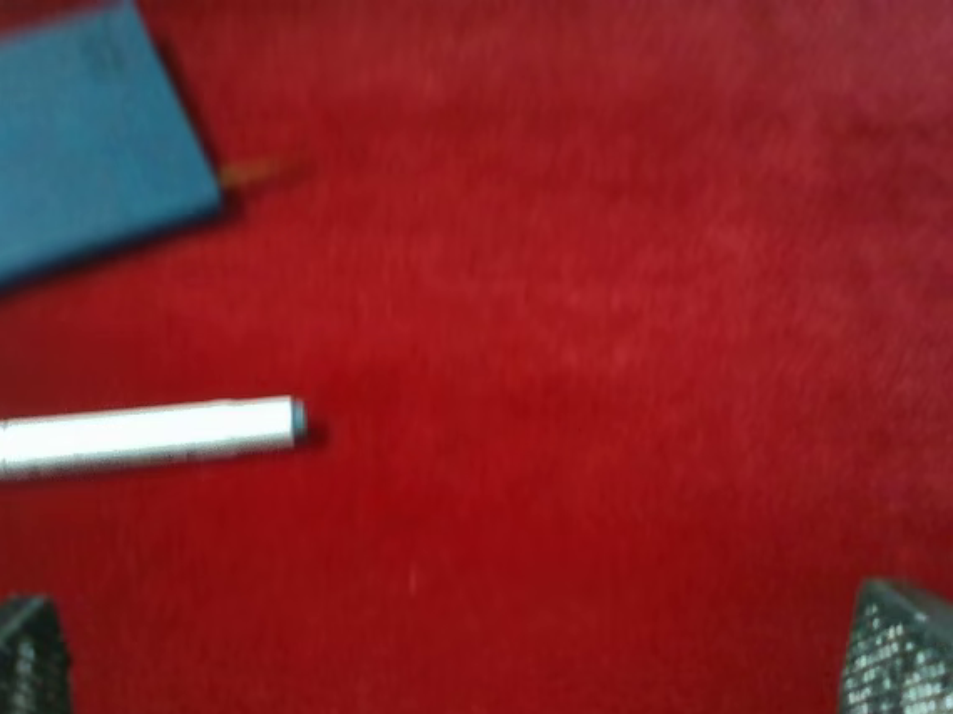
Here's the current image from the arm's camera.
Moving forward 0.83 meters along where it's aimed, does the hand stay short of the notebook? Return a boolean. false
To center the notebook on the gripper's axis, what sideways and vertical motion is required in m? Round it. left: 0.18 meters / up: 0.00 meters
